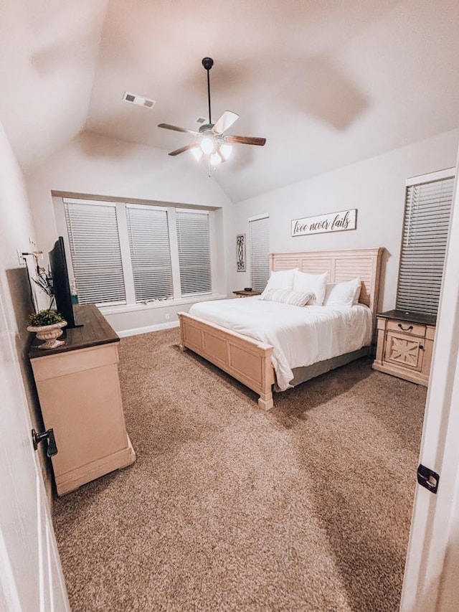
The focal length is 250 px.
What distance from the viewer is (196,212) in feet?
18.0

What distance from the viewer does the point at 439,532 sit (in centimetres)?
64

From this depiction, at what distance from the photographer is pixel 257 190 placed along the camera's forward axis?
4895mm

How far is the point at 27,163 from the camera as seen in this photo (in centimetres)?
306

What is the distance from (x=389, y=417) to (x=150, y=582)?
6.85ft

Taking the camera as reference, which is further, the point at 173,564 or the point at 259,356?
the point at 259,356

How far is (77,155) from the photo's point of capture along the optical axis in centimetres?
383

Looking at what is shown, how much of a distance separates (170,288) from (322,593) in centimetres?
486

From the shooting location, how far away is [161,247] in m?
5.11

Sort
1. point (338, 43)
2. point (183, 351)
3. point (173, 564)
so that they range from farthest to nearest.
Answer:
point (183, 351) → point (338, 43) → point (173, 564)

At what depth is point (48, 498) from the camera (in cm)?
149

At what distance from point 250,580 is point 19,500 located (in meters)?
1.21

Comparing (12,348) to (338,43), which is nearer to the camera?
(12,348)

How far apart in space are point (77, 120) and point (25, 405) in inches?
147

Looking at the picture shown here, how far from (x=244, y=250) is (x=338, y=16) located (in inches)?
149

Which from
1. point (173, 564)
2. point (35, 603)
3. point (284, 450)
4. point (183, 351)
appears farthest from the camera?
point (183, 351)

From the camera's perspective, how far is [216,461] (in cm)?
180

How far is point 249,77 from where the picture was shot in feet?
8.73

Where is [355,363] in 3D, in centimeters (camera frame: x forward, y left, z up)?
(332, -166, -76)

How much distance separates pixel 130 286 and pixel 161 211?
1611 millimetres

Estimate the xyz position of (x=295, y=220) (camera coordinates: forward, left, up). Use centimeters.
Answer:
(442, -116, 150)

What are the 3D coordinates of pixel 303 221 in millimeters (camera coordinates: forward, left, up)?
(4293, -1252, 1442)

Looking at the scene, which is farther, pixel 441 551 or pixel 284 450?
pixel 284 450
